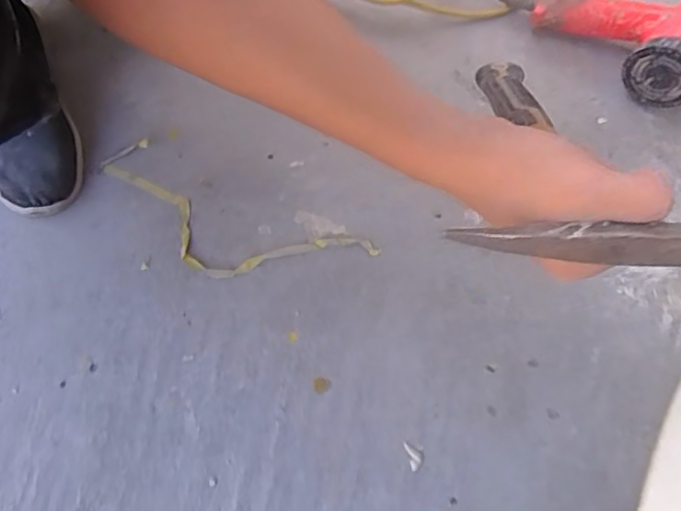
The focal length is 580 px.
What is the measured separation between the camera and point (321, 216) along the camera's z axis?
1.868ft

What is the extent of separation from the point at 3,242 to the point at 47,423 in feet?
0.59

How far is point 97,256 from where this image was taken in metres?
0.52

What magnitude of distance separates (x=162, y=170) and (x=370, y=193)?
0.21 m

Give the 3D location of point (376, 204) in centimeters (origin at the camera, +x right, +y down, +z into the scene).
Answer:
(3.0, -5.1, 58.3)

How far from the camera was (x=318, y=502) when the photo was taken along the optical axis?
1.601ft

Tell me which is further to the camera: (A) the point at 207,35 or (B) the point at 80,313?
(B) the point at 80,313

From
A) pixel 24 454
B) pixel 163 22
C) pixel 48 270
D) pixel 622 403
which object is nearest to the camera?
pixel 163 22

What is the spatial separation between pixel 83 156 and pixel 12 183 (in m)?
0.08

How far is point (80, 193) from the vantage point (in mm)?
535

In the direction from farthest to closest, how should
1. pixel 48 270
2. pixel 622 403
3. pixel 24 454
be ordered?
pixel 622 403 > pixel 48 270 > pixel 24 454

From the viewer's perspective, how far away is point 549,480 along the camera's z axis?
52.5 cm

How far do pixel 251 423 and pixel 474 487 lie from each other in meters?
0.18

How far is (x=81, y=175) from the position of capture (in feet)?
1.77

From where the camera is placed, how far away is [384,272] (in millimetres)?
561

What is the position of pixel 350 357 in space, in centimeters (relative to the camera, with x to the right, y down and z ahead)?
(0.3, 8.9, 53.0)

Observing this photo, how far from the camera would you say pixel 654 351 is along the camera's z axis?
584 millimetres

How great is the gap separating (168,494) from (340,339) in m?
0.20

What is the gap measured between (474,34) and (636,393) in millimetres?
396

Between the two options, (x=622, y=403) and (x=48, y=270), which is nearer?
(x=48, y=270)

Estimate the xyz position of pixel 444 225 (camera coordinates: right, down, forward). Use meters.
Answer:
(0.093, -0.031, 0.582)

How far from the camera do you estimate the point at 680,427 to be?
307 millimetres

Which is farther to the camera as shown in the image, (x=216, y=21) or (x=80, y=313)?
(x=80, y=313)
